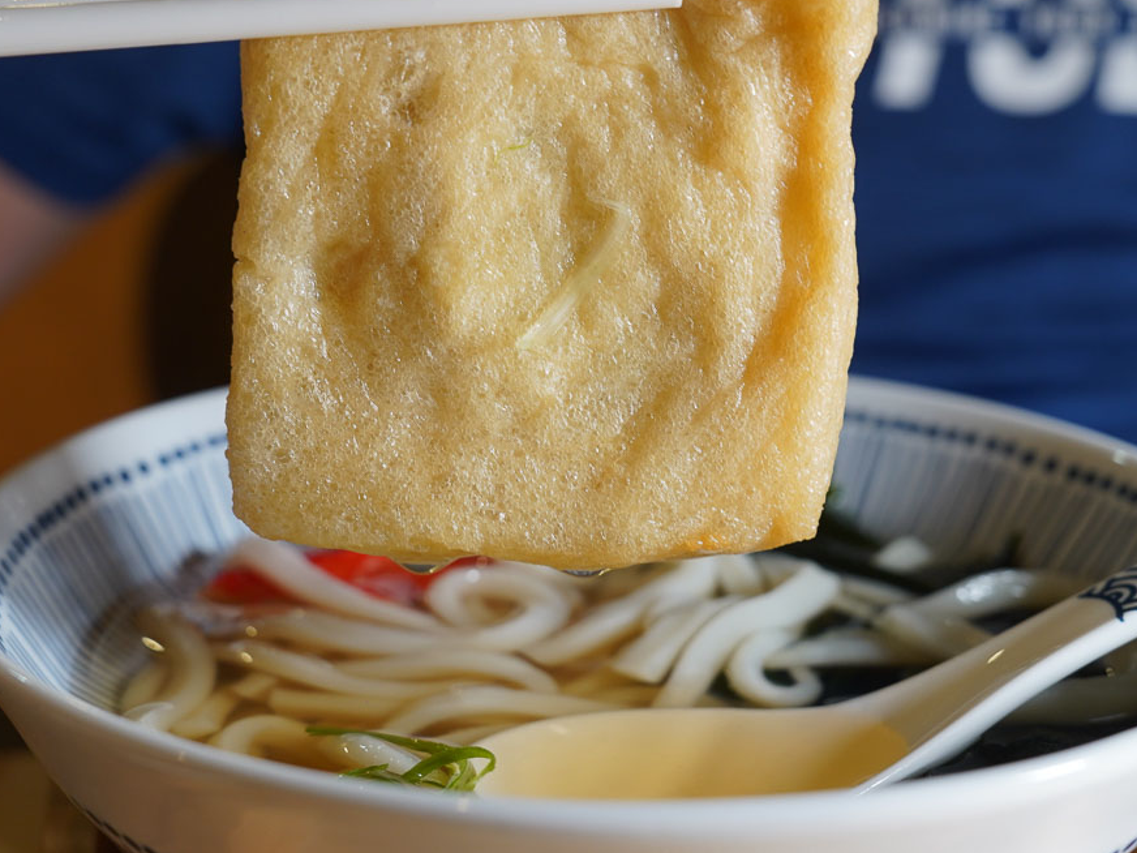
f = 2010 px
Query: Along whichever side is longest, how long is the chopped green onion at (427, 768)?
A: 26 millimeters
B: 15 millimeters
C: 46 millimeters
Result: A
Query: Estimate the distance between the camera and the chopped green onion at (427, 768).
A: 113 millimeters
B: 72 millimeters
C: 177 millimeters
D: 277 millimeters
Result: D
Query: How far away from the viewer does the golden fried tofu sit?
A: 437 millimeters
B: 286 millimeters
Result: B
